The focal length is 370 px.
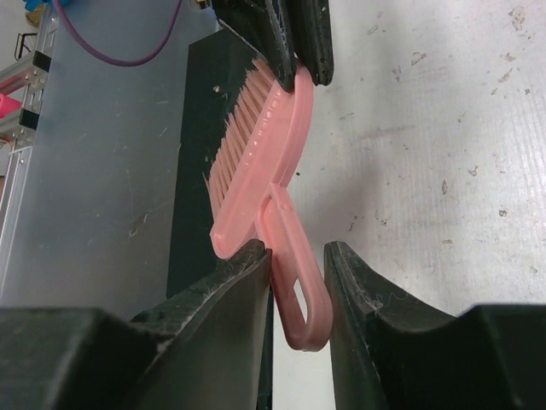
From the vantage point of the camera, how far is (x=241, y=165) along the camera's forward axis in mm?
199

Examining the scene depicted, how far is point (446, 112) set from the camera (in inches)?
11.43

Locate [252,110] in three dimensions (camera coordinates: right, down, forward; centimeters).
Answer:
(-1.2, -5.5, 21.7)

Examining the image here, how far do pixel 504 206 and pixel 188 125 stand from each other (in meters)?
0.355

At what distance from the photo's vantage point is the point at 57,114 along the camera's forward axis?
672 mm

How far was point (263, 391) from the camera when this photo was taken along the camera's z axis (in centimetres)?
32.3

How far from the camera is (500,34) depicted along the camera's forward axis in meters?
0.280

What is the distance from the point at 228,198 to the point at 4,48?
291.6 centimetres

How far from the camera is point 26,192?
2.179 ft

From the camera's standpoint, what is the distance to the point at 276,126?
18.2 centimetres

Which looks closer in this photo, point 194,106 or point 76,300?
point 194,106

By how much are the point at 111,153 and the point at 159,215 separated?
15.8 centimetres

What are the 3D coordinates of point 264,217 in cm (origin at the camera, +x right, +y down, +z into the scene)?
(-0.4, 0.6, 17.0)

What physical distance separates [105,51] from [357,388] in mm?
694

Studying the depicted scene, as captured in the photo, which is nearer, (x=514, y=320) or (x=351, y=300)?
(x=514, y=320)

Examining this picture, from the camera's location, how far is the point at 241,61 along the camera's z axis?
1.431 feet

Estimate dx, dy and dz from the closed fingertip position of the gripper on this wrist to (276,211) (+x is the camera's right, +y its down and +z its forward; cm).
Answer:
(-0.7, -1.5, 1.0)

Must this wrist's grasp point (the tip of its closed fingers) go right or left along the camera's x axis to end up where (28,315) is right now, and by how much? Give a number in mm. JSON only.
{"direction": "left", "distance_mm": 31}

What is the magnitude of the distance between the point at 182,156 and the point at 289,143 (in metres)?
0.305

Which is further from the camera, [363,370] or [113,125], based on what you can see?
[113,125]

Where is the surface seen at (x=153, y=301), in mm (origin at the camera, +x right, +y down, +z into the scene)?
(-132, 108, 422)

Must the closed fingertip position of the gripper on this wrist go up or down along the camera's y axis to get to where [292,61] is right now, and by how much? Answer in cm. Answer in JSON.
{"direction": "up", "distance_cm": 8.6}

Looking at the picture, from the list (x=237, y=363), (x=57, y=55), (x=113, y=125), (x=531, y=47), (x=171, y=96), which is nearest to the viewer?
(x=237, y=363)

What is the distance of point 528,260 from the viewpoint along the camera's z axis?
23.5 centimetres

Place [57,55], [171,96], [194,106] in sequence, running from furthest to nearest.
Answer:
1. [57,55]
2. [171,96]
3. [194,106]

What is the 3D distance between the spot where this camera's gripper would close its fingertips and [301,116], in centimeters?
6.3
